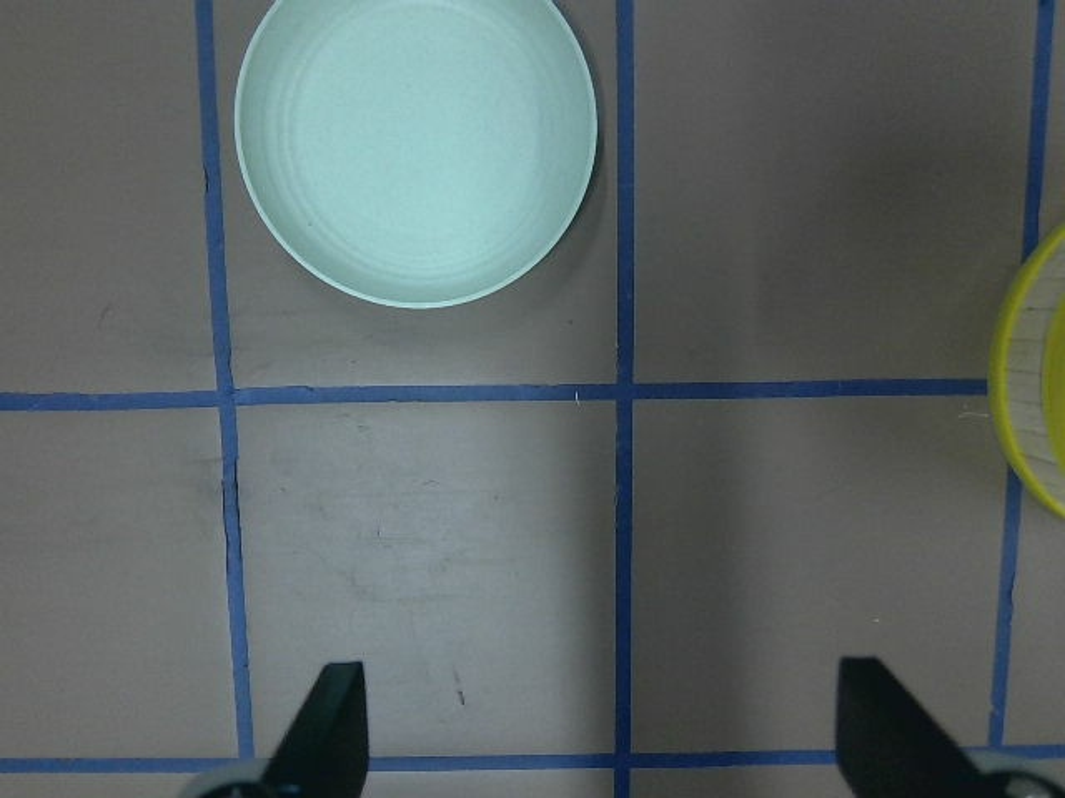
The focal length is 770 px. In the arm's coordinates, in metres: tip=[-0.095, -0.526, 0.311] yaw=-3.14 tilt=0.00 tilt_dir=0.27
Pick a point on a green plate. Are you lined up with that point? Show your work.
Green plate: at (415, 148)
Where the gripper would land: (560, 440)
Error right in the image ≈ -0.084 m
Error up in the image ≈ 0.174 m
Image right, in the arm's axes = (cos(yaw), sin(yaw)) = (cos(-3.14), sin(-3.14)) = (-1.000, -0.002)
Image up, in the arm's axes = (-sin(yaw), cos(yaw)) = (0.002, -1.000)
Move = error right × image right + error up × image up = -0.084 × (-1.000, -0.002) + 0.174 × (0.002, -1.000) = (0.084, -0.174) m
Goal = tip + move = (-0.095, -0.526) + (0.084, -0.174) = (-0.011, -0.700) m
Length of the move = √(0.084² + (-0.174)²) = 0.193 m
Lined up (within 0.02 m)? 0.193 ≥ 0.02, so no
